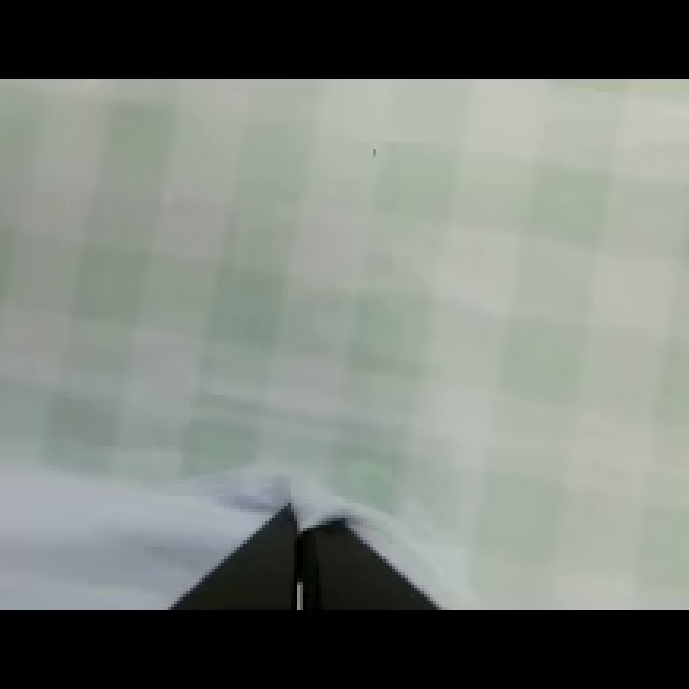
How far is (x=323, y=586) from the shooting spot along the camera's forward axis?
15.2 centimetres

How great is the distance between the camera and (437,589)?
363 mm

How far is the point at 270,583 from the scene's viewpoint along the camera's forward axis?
13.9 cm

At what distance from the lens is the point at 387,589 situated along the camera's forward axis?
0.138m

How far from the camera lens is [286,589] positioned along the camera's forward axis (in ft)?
0.483

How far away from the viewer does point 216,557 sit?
0.365 metres

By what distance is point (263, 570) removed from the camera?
14.5cm

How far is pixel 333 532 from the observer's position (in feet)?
0.561

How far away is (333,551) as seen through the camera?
0.515 ft
